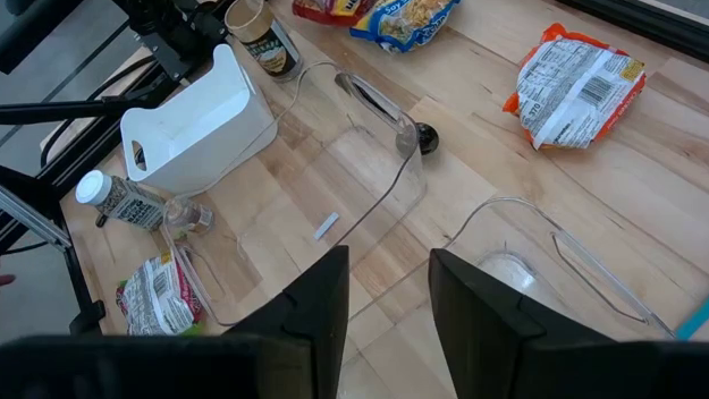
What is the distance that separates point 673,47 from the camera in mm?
374

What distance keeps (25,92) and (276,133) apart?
115.67 inches

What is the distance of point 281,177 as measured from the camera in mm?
493

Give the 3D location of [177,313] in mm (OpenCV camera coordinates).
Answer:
(-203, 131, 420)

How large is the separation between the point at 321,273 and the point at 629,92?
394 millimetres

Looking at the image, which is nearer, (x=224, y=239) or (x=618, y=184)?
(x=618, y=184)

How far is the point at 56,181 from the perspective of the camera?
0.65m

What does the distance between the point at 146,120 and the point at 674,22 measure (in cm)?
66.3

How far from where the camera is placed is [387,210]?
0.42 meters

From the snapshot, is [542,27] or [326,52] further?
[326,52]

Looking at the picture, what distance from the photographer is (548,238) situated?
1.156ft

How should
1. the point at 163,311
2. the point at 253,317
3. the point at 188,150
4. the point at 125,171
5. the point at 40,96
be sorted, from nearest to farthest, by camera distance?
the point at 253,317, the point at 163,311, the point at 188,150, the point at 125,171, the point at 40,96

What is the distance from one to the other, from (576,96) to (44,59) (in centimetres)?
334.3

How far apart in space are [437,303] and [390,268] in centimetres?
30.7

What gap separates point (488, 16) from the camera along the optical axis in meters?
0.47

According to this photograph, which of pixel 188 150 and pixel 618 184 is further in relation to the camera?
pixel 188 150

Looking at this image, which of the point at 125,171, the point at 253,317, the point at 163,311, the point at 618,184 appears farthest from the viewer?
the point at 125,171

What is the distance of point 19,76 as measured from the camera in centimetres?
256.9

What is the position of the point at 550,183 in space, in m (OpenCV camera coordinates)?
(0.199, -0.017, 0.370)

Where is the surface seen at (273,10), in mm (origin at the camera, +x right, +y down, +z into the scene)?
(-139, -325, 631)

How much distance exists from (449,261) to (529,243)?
304 millimetres

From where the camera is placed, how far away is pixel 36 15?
87.2cm

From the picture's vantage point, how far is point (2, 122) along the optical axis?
21.13 inches
